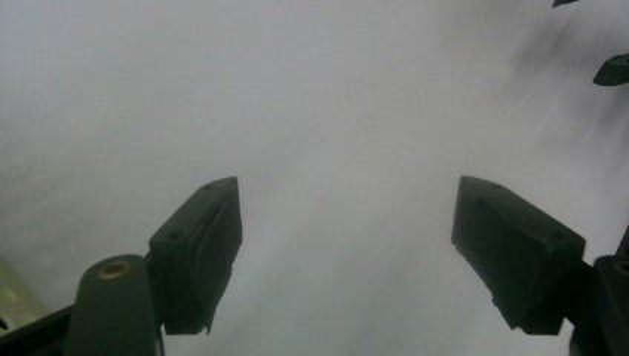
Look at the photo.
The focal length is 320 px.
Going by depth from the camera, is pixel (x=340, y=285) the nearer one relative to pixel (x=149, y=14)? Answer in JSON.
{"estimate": true}
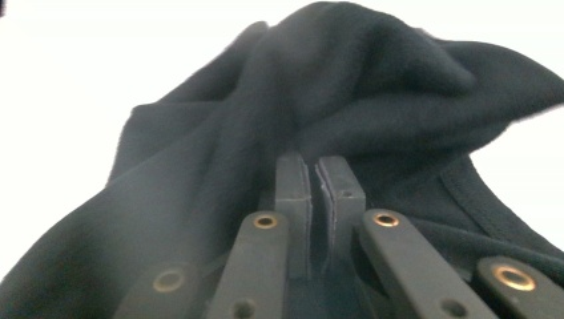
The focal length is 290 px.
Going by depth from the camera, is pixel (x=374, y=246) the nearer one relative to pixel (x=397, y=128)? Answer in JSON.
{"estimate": true}
